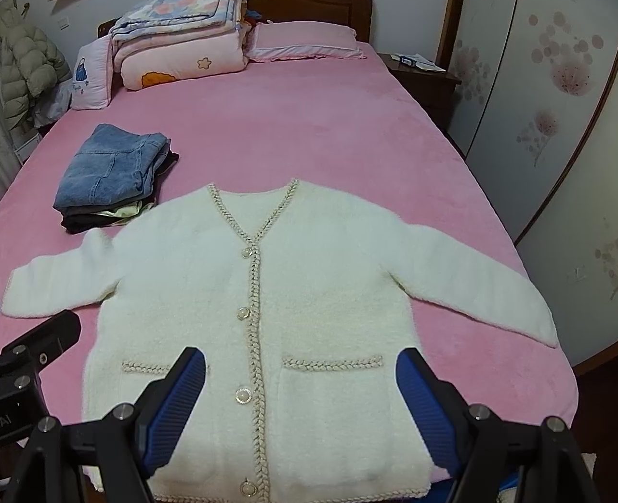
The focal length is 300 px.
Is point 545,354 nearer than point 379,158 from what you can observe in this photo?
Yes

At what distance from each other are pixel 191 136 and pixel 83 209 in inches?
16.21

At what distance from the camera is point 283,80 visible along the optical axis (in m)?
1.121

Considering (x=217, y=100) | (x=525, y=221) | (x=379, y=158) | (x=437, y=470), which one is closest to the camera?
(x=437, y=470)

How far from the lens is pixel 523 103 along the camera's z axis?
1046 millimetres

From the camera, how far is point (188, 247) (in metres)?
0.538

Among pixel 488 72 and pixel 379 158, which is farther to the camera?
pixel 488 72

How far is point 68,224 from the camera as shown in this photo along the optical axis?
0.563 metres

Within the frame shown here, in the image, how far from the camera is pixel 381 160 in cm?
74.6

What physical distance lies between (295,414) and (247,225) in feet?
1.210

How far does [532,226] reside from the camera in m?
1.123

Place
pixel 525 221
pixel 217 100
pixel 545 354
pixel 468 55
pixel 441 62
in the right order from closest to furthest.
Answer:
pixel 545 354 < pixel 217 100 < pixel 525 221 < pixel 468 55 < pixel 441 62

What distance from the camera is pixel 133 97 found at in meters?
1.089

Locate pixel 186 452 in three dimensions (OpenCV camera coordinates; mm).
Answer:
(-167, 272, 307)

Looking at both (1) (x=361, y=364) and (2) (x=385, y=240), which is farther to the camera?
(2) (x=385, y=240)

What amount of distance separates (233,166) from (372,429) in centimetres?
65.7

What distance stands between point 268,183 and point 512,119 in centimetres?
137.6

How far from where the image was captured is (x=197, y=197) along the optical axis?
61.8 cm

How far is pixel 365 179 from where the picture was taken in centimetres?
69.2

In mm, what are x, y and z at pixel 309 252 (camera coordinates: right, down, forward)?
(2, 2, 534)

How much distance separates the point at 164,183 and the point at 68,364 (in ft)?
1.612

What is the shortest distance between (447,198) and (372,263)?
0.316 m

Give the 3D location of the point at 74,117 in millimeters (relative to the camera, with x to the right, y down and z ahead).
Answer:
(-1193, -722, 1037)
